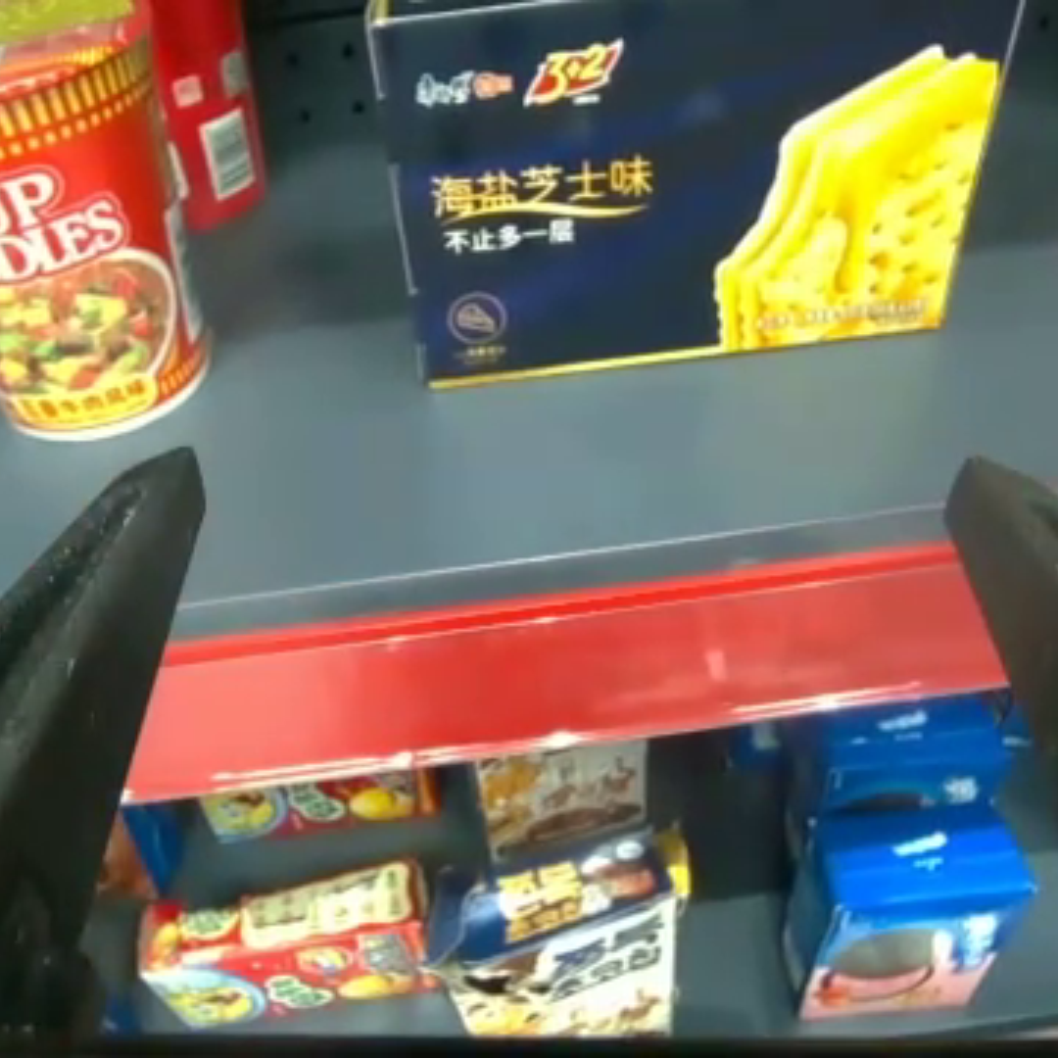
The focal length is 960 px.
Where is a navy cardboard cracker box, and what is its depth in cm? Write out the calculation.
Pixel: (700, 180)
Edge pixels: (395, 193), (974, 193)
Span in the image = 974 - 395 = 579 px
True span ~ 16.2 cm
Distance = focal length * true span / span in the image = 960 * 16.2 / 579 = 26.9 cm
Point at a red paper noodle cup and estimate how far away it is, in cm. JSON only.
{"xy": [30, 218], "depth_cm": 23.8}
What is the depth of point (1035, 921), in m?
0.560
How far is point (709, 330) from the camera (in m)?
0.291
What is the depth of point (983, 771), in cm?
52.0
